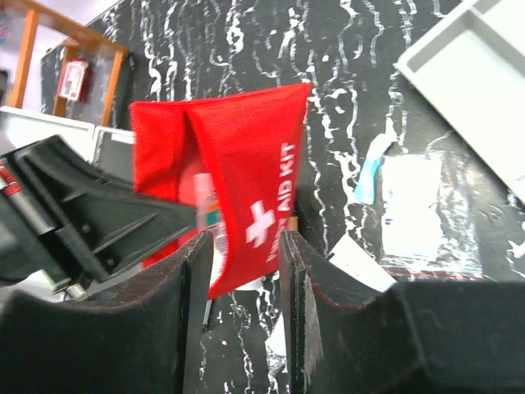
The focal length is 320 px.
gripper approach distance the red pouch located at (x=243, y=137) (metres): 0.079
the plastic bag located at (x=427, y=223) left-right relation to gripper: right
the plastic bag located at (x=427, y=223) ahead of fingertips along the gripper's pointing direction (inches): 3.9
